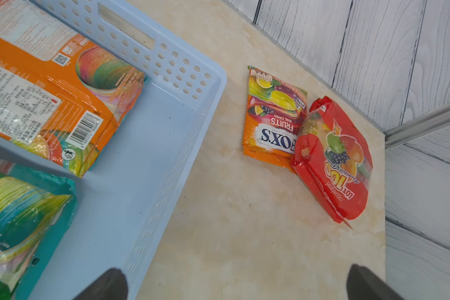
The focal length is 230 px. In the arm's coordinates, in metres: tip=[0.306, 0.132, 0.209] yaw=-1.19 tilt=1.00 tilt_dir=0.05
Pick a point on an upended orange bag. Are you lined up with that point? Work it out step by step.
Upended orange bag: pixel (5, 69)
Spot straight below the gripper: (158, 265)
Offset right in the picture ≈ -0.171 m
Offset up in the picture ≈ 0.155 m
Picture right, in the arm's axes = (cos(yaw), sin(yaw)) = (cos(-1.19), sin(-1.19)) = (0.372, -0.928)
Picture up, in the arm's axes = (-sin(yaw), cos(yaw)) = (0.928, 0.372)
Move = offset right × picture right + offset up × picture up = -0.171 × (0.372, -0.928) + 0.155 × (0.928, 0.372) = (0.080, 0.216) m
Target = tip + move = (0.306, 0.132) + (0.080, 0.216) = (0.386, 0.348) m
Length of the move = √(0.080² + 0.216²) = 0.230 m
Lined up (within 0.02 m)? 0.230 ≥ 0.02, so no
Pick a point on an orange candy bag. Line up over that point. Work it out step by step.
Orange candy bag: pixel (276, 101)
Spot straight below the gripper: (158, 265)
Offset right in the picture ≈ 0.152 m
Offset up in the picture ≈ 0.228 m
Picture right, in the arm's axes = (cos(yaw), sin(yaw)) = (cos(-1.19), sin(-1.19)) = (0.372, -0.928)
Picture up, in the arm's axes = (-sin(yaw), cos(yaw)) = (0.928, 0.372)
Move = offset right × picture right + offset up × picture up = 0.152 × (0.372, -0.928) + 0.228 × (0.928, 0.372) = (0.268, -0.056) m
Target = tip + move = (0.306, 0.132) + (0.268, -0.056) = (0.574, 0.076) m
Length of the move = √(0.268² + (-0.056)²) = 0.274 m
Lined up to begin with (within 0.02 m)? 0.274 ≥ 0.02, so no
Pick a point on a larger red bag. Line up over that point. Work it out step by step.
Larger red bag: pixel (332, 163)
Spot straight below the gripper: (158, 265)
Offset right in the picture ≈ 0.224 m
Offset up in the picture ≈ 0.128 m
Picture right, in the arm's axes = (cos(yaw), sin(yaw)) = (cos(-1.19), sin(-1.19)) = (0.372, -0.928)
Picture up, in the arm's axes = (-sin(yaw), cos(yaw)) = (0.928, 0.372)
Move = offset right × picture right + offset up × picture up = 0.224 × (0.372, -0.928) + 0.128 × (0.928, 0.372) = (0.202, -0.160) m
Target = tip + move = (0.306, 0.132) + (0.202, -0.160) = (0.508, -0.028) m
Length of the move = √(0.202² + (-0.160)²) = 0.258 m
Lined up to begin with (within 0.02 m)? 0.258 ≥ 0.02, so no
